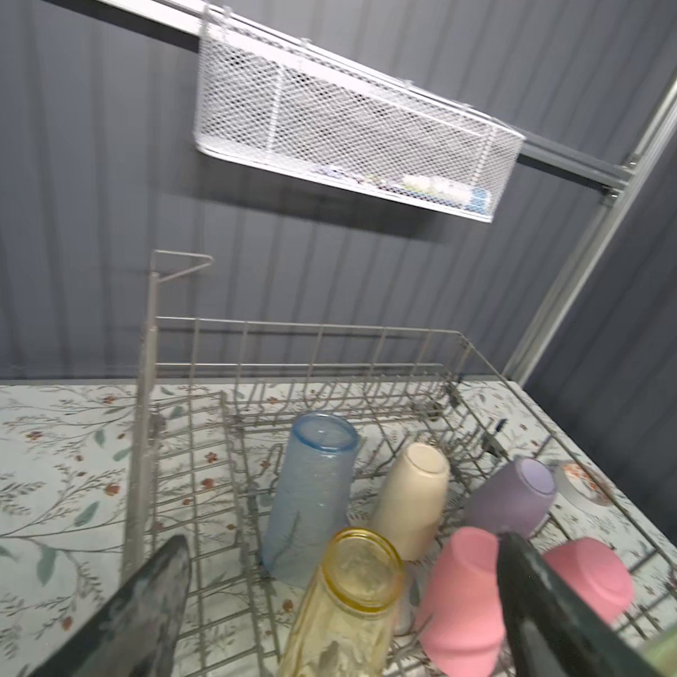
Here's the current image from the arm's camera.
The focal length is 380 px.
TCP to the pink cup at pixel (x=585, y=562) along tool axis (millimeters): 173
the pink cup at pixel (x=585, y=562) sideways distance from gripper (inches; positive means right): 9
